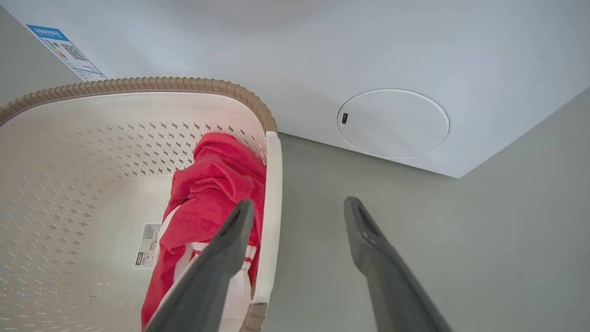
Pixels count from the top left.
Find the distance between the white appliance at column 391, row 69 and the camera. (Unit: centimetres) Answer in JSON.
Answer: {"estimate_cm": 16.0}
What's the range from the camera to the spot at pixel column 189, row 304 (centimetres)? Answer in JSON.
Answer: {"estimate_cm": 5.7}
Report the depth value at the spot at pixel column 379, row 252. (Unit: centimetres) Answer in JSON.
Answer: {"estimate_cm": 7.2}
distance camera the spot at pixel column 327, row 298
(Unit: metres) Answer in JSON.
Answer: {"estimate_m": 0.234}
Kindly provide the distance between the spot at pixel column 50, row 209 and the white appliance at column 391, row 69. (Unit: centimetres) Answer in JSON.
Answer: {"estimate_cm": 36.6}
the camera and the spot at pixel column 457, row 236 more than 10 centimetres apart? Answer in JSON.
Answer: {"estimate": true}
